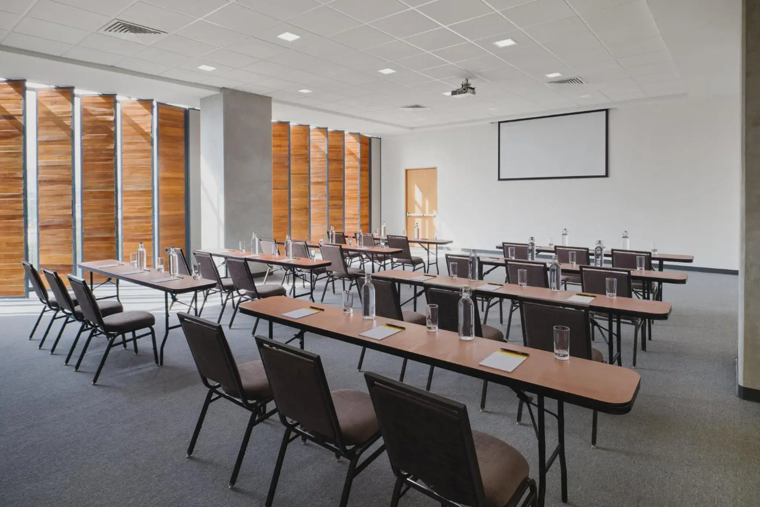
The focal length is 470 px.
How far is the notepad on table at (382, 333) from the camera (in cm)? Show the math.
Edges: (360, 335), (404, 327)
Actual span ≈ 24.0 cm
Span in the image = √((404 - 360)² + (335 - 327)²) = 45 px
Distance = focal length · actual span / span in the image = 470 · 24.0 / 45 = 250.7 cm
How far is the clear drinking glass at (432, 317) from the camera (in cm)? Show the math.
Edges: (432, 303), (432, 331)
Actual span ≈ 14.7 cm
Span in the image = 331 - 303 = 28 px
Distance = focal length · actual span / span in the image = 470 · 14.7 / 28 = 246.8 cm
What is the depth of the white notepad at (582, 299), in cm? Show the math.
Edges: (566, 300), (595, 297)
Actual span ≈ 20.4 cm
Span in the image = √((595 - 566)² + (300 - 297)²) = 29 px
Distance = focal length · actual span / span in the image = 470 · 20.4 / 29 = 330.6 cm
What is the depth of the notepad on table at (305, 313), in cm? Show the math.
Edges: (288, 317), (322, 308)
Actual span ≈ 21.8 cm
Span in the image = √((322 - 288)² + (317 - 308)²) = 35 px
Distance = focal length · actual span / span in the image = 470 · 21.8 / 35 = 292.7 cm
